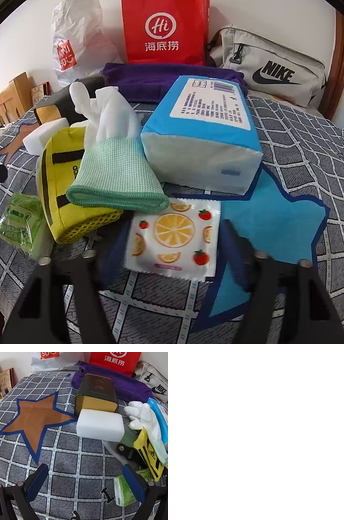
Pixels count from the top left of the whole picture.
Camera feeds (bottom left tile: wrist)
Input: How far into the scene is the dark box at (96, 395), counting from the camera (mm)? No need to be exact.
Output: 145 millimeters
Input: What's the camera depth reading for the white foam block at (100, 428) (mm)? No need to be exact.
Output: 143 millimeters
Input: Need depth of the green tissue pack at (125, 489) from the camera. Use mm. No need to be exact.
Output: 107 millimeters
